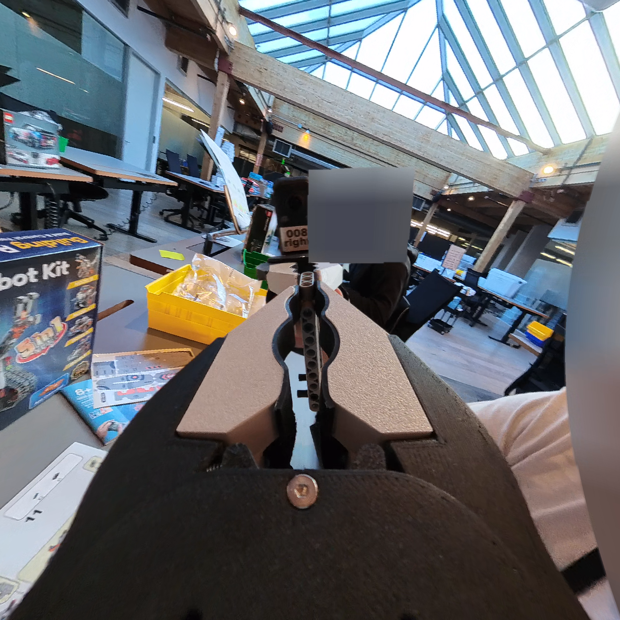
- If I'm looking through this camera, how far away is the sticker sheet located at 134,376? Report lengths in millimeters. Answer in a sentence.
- Looking through the camera, the sticker sheet located at 134,376 is about 452 millimeters away.
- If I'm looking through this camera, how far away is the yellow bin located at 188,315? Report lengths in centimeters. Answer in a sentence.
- The yellow bin located at 188,315 has a depth from the camera of 56.8 centimeters.
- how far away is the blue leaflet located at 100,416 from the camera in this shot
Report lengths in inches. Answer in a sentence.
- The estimated depth of the blue leaflet located at 100,416 from the camera is 14.5 inches.
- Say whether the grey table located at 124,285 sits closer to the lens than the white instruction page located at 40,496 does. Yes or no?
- No.
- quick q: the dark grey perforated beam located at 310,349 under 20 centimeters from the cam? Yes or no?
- Yes.
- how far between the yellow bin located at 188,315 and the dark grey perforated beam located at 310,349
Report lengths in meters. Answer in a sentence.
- From the yellow bin located at 188,315 to the dark grey perforated beam located at 310,349 it is 0.506 meters.
